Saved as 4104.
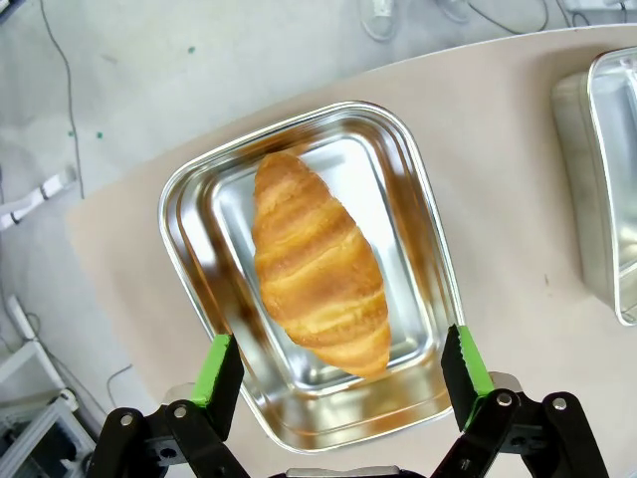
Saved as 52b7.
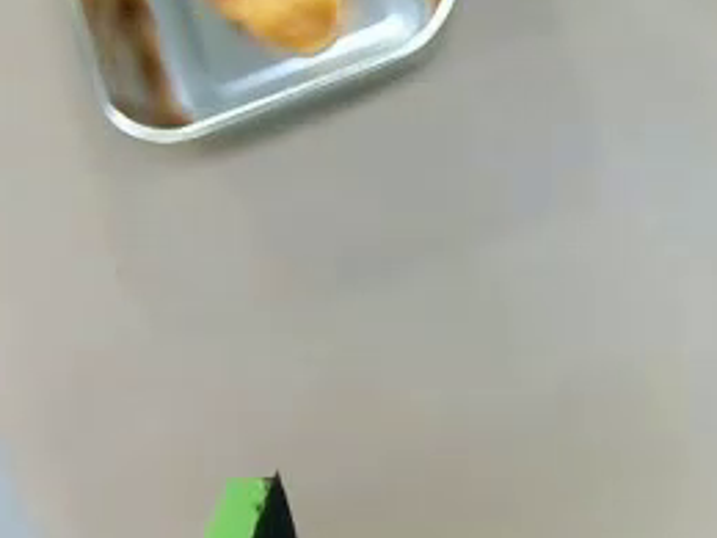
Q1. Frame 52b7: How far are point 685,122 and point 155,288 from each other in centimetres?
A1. I get 20.9 centimeters.

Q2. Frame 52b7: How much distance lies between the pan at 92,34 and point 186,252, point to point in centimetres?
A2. It comes to 9.2 centimeters.

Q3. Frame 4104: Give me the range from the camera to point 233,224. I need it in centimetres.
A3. The camera is 21.8 centimeters from point 233,224.

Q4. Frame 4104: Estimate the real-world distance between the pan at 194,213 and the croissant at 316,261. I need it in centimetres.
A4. Straight line: 7.3 centimeters.

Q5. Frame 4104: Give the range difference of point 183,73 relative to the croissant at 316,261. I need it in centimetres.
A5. About 82.8 centimeters further away.

